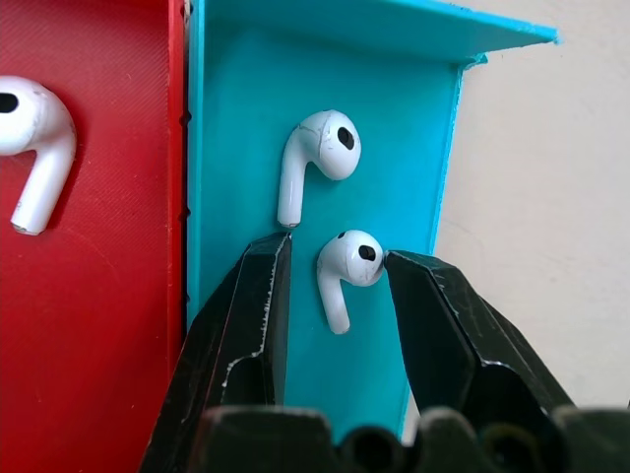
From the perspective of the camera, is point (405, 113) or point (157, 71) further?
point (405, 113)

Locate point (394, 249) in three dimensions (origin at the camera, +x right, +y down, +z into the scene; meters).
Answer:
(0.025, 0.004, 0.116)

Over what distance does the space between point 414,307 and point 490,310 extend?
1.8 centimetres

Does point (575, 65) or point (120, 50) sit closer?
point (120, 50)

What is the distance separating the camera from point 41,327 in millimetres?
95

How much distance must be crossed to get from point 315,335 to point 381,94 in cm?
7.0

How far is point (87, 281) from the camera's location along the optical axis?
0.311 feet

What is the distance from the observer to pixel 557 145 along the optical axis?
5.14 inches

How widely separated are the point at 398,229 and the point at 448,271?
0.033 m

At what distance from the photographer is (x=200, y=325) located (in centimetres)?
7.2

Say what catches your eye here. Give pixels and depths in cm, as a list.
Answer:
- earbuds (348,268): 10.2 cm

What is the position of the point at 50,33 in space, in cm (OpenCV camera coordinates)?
(-5.4, -4.2, 8.0)

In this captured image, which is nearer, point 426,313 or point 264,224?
point 426,313

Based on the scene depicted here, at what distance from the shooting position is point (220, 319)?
74mm

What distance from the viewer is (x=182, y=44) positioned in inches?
2.59

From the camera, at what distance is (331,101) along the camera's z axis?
10.0cm

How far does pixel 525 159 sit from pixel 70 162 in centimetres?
13.1

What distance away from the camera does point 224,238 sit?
0.099 m
